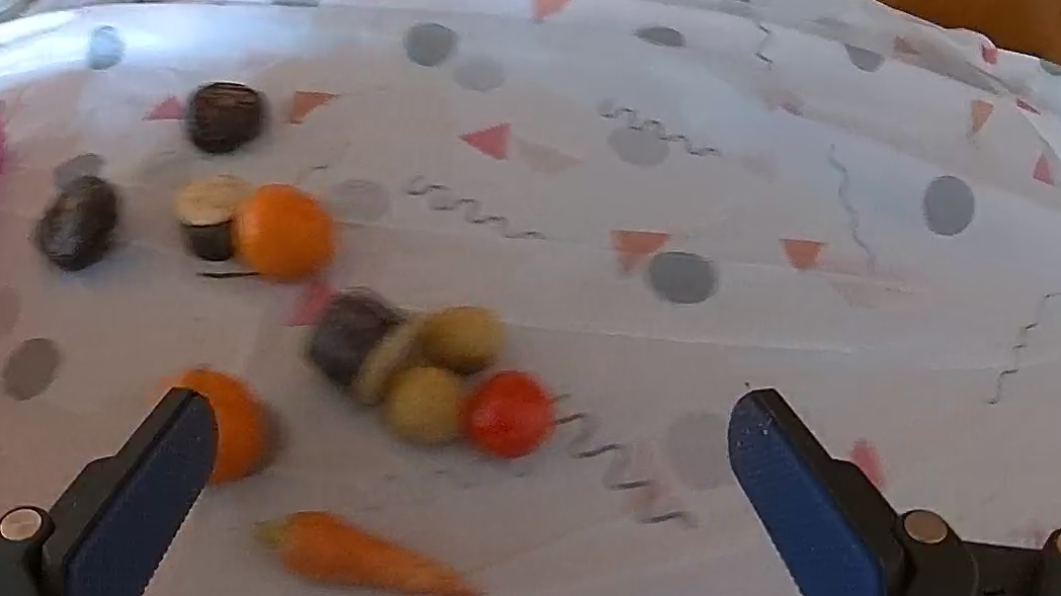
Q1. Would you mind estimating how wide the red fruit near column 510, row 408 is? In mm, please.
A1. Roughly 29 mm.

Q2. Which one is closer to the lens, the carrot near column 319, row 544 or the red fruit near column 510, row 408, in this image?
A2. The carrot.

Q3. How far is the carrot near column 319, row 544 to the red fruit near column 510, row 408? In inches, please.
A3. Roughly 2.9 in.

